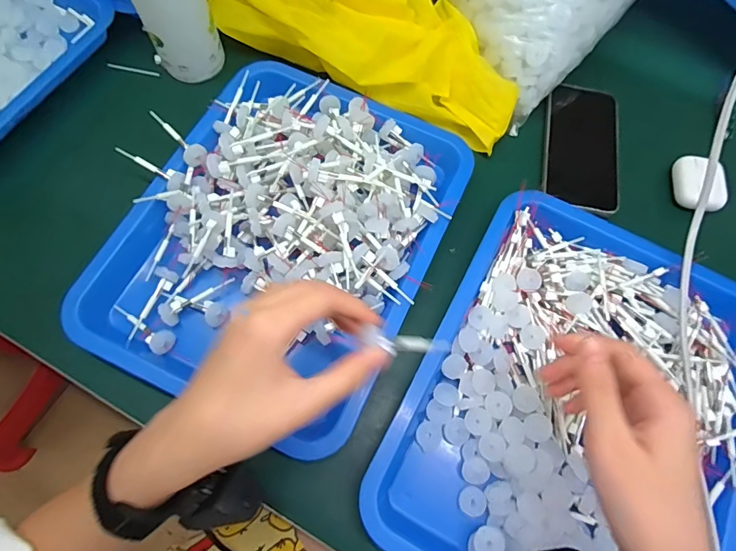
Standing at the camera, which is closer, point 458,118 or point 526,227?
point 526,227

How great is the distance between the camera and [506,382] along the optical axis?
0.366 meters

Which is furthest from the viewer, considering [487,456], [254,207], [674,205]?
[674,205]

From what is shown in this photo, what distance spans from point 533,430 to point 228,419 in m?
0.241

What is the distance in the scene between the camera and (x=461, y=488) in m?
0.347

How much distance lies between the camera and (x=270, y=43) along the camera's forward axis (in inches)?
19.05

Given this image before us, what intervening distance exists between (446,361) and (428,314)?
6.2 centimetres

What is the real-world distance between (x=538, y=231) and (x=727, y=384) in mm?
197

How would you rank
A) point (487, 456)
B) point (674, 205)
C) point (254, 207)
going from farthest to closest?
1. point (674, 205)
2. point (254, 207)
3. point (487, 456)

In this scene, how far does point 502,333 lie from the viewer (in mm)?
380

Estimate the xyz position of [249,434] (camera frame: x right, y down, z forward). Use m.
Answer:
(-0.064, 0.086, 0.236)

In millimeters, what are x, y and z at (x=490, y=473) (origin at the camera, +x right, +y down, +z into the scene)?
(98, 159, 349)

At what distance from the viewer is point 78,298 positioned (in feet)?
1.199

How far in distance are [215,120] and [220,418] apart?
316mm

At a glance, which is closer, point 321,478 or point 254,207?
point 321,478

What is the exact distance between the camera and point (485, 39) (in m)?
0.452

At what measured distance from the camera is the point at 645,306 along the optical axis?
39.4cm

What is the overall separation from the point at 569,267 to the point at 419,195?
152 mm

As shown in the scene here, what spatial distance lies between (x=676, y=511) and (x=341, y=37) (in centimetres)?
44.7

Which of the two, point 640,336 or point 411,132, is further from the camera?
point 411,132

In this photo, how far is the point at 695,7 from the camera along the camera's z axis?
540 millimetres

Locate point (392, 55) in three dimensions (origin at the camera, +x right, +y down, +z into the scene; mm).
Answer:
(25, -223, 440)

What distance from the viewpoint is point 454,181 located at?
1.360 feet
